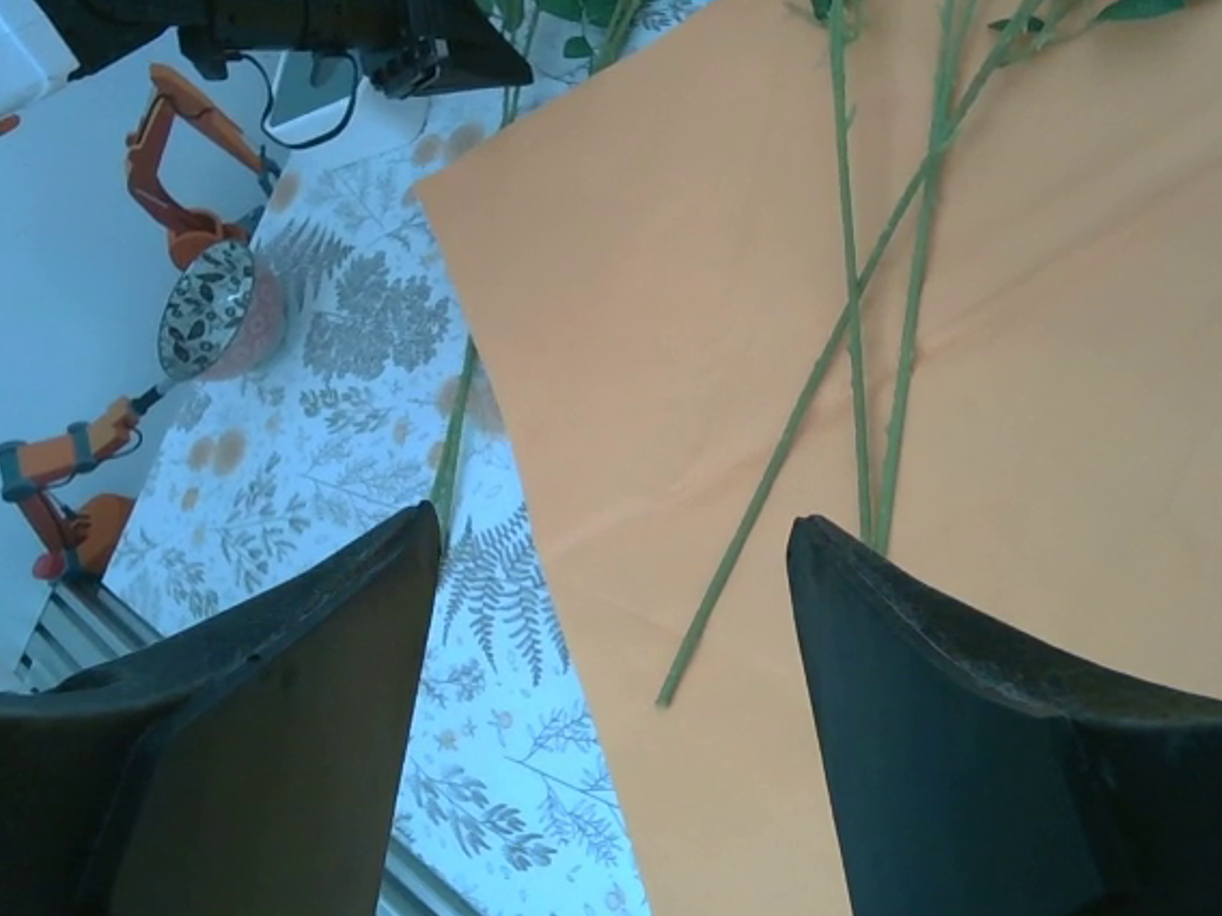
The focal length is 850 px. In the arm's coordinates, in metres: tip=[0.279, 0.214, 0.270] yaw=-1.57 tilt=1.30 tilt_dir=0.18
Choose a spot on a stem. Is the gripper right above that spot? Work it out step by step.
Stem: pixel (949, 46)
Going straight down, the gripper lands at: (947, 665)
Gap right in the picture ≈ 0.044 m
Gap up in the picture ≈ 0.302 m
Picture right, in the arm's axes = (cos(yaw), sin(yaw)) = (cos(-1.57), sin(-1.57)) = (0.001, -1.000)
Picture up, in the arm's axes = (-sin(yaw), cos(yaw)) = (1.000, 0.001)
Move = gap right * picture right + gap up * picture up = 0.044 * (0.001, -1.000) + 0.302 * (1.000, 0.001) = (0.302, -0.044) m
Target = tip + move = (0.279, 0.214) + (0.302, -0.044) = (0.581, 0.170) m
Distance to move = sqrt(0.302^2 + (-0.044)^2) = 0.305 m
Lined up (within 0.02 m)? 0.305 >= 0.02, so no
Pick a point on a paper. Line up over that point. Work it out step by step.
Paper: pixel (643, 240)
Going straight down, the gripper lands at: (947, 665)
Gap right in the picture ≈ -0.140 m
Gap up in the picture ≈ 0.250 m
Picture right, in the arm's axes = (cos(yaw), sin(yaw)) = (cos(-1.57), sin(-1.57)) = (0.001, -1.000)
Picture up, in the arm's axes = (-sin(yaw), cos(yaw)) = (1.000, 0.001)
Move = gap right * picture right + gap up * picture up = -0.140 * (0.001, -1.000) + 0.250 * (1.000, 0.001) = (0.250, 0.140) m
Target = tip + move = (0.279, 0.214) + (0.250, 0.140) = (0.529, 0.354) m
Distance to move = sqrt(0.250^2 + 0.140^2) = 0.287 m
Already lined up (within 0.02 m)? 0.287 >= 0.02, so no
